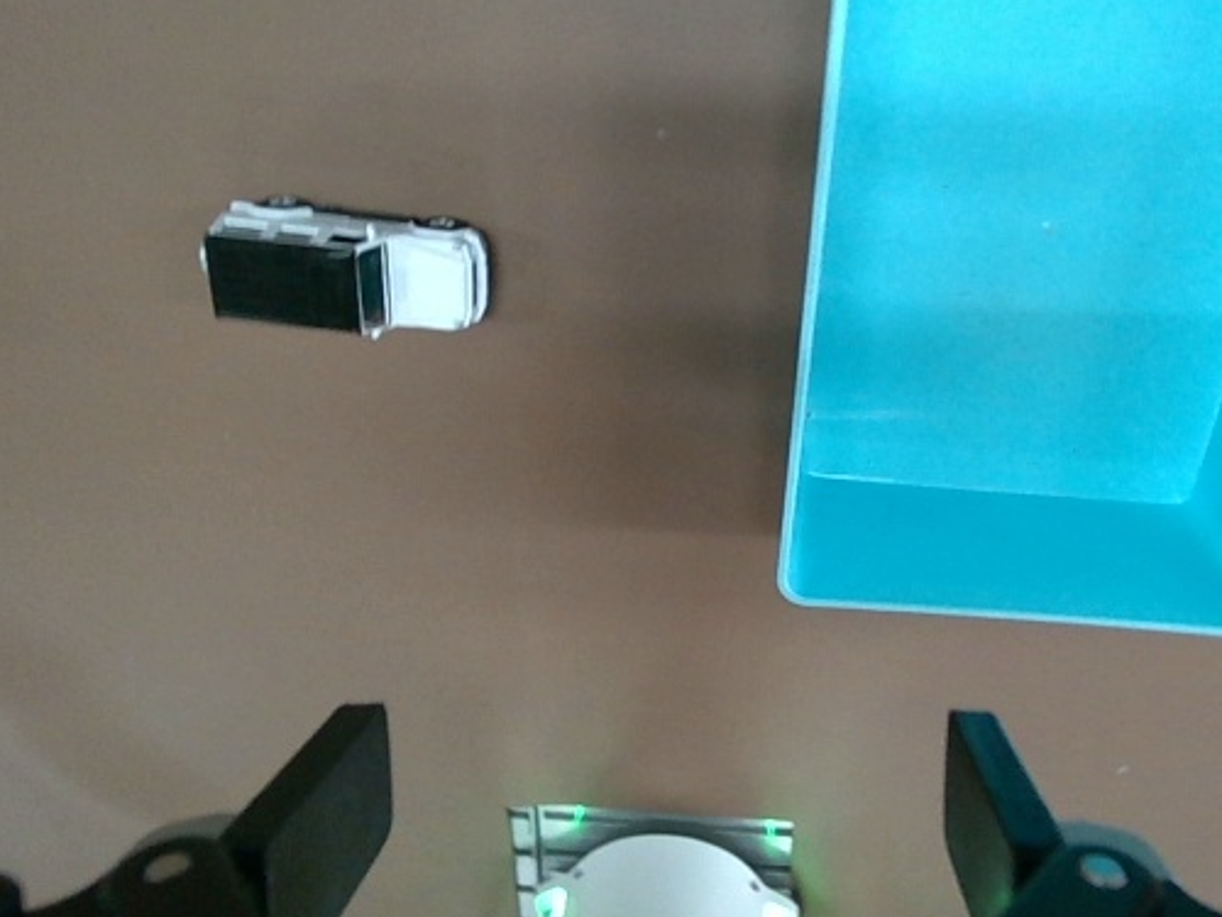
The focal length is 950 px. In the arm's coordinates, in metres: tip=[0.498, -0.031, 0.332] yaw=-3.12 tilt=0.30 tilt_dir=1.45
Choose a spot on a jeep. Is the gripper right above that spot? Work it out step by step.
Jeep: at (345, 275)
Going straight down, the gripper lands at: (739, 238)
Offset right in the picture ≈ -0.181 m
Offset up in the picture ≈ -0.006 m
Picture right, in the arm's axes = (cos(yaw), sin(yaw)) = (cos(-3.12), sin(-3.12)) = (-1.000, -0.022)
Picture up, in the arm's axes = (-sin(yaw), cos(yaw)) = (0.022, -1.000)
Move = offset right × picture right + offset up × picture up = -0.181 × (-1.000, -0.022) + (-0.006) × (0.022, -1.000) = (0.181, 0.010) m
New position = tip + move = (0.498, -0.031) + (0.181, 0.010) = (0.679, -0.021) m
Distance to move = √(0.181² + 0.010²) = 0.181 m
Lined up (within 0.02 m)? 0.181 ≥ 0.02, so no
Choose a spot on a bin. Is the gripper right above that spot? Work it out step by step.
Bin: at (1025, 585)
Going straight down, the gripper lands at: (739, 238)
Offset right in the picture ≈ 0.140 m
Offset up in the picture ≈ -0.151 m
Picture right, in the arm's axes = (cos(yaw), sin(yaw)) = (cos(-3.12), sin(-3.12)) = (-1.000, -0.022)
Picture up, in the arm's axes = (-sin(yaw), cos(yaw)) = (0.022, -1.000)
Move = offset right × picture right + offset up × picture up = 0.140 × (-1.000, -0.022) + (-0.151) × (0.022, -1.000) = (-0.143, 0.148) m
New position = tip + move = (0.498, -0.031) + (-0.143, 0.148) = (0.355, 0.117) m
Distance to move = √((-0.143)² + 0.148²) = 0.206 m
Lined up (within 0.02 m)? 0.206 ≥ 0.02, so no
